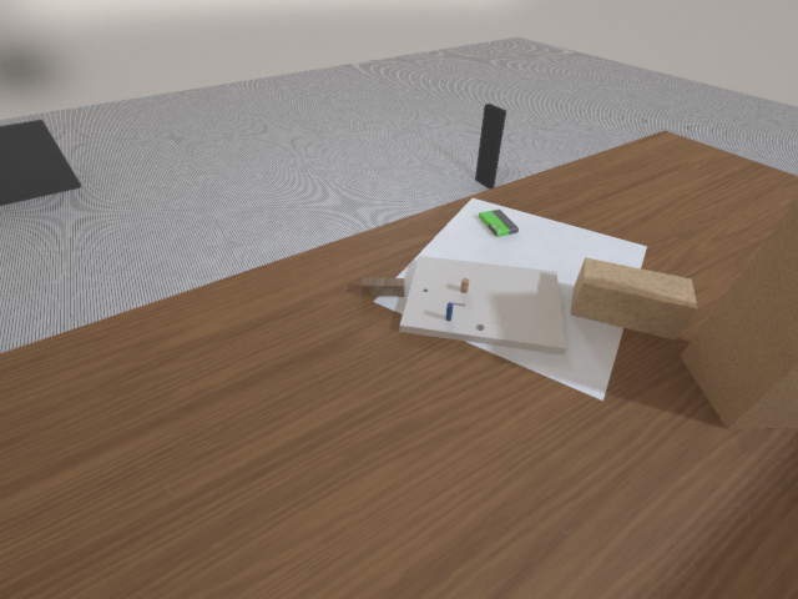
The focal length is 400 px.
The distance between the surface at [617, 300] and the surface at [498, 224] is 23 centimeters.
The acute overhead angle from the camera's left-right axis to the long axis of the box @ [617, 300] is 21°.
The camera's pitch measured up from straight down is 47°.
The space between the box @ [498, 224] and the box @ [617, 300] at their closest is 14 centimeters.
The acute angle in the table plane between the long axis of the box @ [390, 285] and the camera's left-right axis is 2°.
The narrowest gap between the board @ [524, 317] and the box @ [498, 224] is 8 centimeters.
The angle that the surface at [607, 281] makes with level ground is 1°.
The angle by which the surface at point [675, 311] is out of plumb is 1°.
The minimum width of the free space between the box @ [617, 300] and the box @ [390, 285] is 21 centimeters.
